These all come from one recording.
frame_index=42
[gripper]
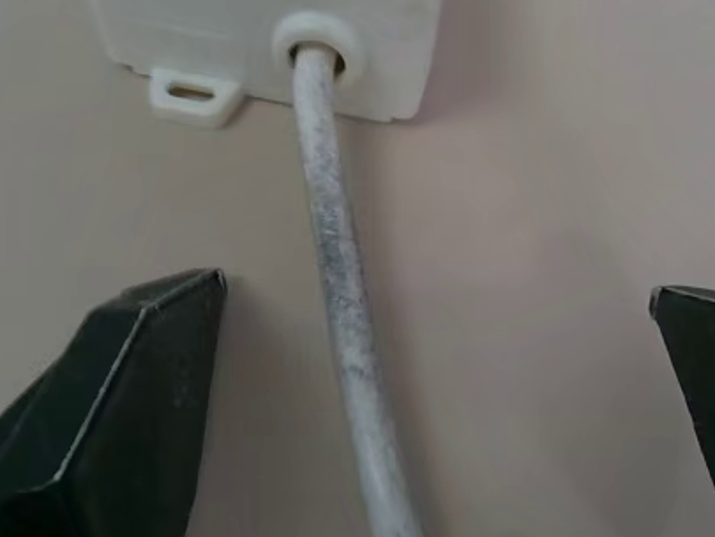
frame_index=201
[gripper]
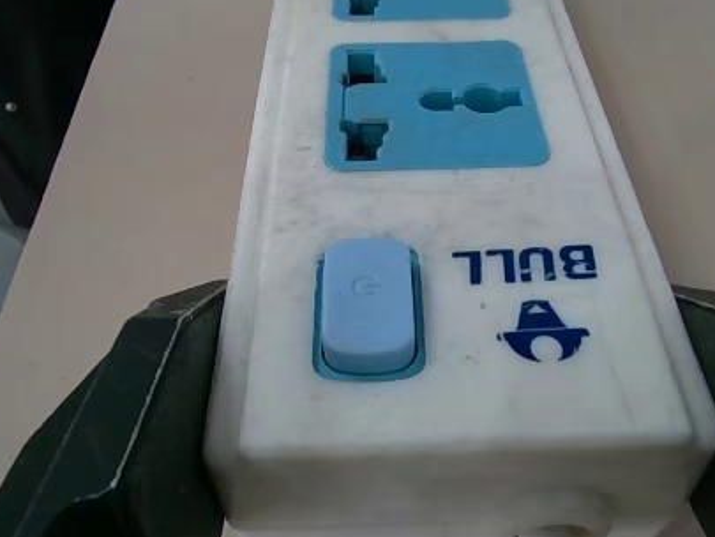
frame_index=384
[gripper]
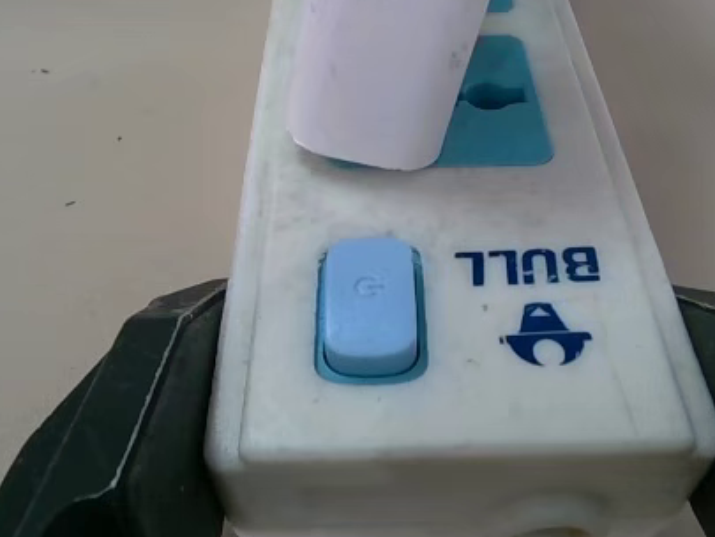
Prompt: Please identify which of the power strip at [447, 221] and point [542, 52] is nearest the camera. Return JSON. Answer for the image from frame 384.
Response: {"answer": "power strip at [447, 221]"}

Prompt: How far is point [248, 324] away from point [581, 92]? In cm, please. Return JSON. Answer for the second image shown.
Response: {"answer_cm": 6.6}

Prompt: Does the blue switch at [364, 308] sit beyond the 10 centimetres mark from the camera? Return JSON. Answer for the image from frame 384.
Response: {"answer": false}

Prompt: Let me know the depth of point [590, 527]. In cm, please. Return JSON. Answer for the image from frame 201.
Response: {"answer_cm": 7.9}

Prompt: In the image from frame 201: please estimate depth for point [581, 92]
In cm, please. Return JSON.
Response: {"answer_cm": 10.9}

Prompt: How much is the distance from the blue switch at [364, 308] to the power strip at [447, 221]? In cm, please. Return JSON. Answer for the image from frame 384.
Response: {"answer_cm": 1.8}

